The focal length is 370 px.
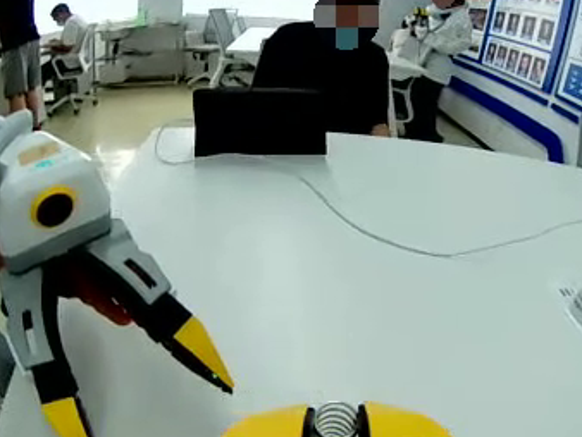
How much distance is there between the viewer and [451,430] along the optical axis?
21.8 cm

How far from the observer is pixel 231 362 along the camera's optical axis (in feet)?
0.88

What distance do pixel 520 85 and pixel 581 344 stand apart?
309.1 cm

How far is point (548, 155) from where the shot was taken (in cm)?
225.4

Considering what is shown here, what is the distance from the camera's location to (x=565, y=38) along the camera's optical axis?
190.4 cm

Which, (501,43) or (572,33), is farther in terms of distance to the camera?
(501,43)

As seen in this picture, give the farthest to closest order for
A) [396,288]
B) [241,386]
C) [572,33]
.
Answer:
[572,33], [396,288], [241,386]

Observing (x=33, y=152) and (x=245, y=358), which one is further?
(x=245, y=358)

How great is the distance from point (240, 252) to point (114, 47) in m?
4.86

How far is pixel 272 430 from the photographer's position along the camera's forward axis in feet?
0.27

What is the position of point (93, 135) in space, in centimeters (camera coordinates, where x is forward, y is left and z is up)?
(287.8, 179.2, 75.6)

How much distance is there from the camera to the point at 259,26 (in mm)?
4124

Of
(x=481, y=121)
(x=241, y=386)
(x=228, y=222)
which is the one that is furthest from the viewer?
(x=481, y=121)

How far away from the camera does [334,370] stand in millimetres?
268

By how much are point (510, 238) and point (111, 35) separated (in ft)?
16.35

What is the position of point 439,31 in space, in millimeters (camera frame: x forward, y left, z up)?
(1963, -910, 1214)

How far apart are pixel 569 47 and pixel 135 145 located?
3427 mm

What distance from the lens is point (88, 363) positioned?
0.25 meters

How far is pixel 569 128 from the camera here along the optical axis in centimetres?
200.2

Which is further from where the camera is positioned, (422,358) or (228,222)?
(228,222)

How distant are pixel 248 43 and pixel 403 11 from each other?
9.568ft

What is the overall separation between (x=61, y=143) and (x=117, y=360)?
6.99 inches

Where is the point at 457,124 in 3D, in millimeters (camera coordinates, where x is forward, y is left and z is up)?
(3759, -1872, 1102)
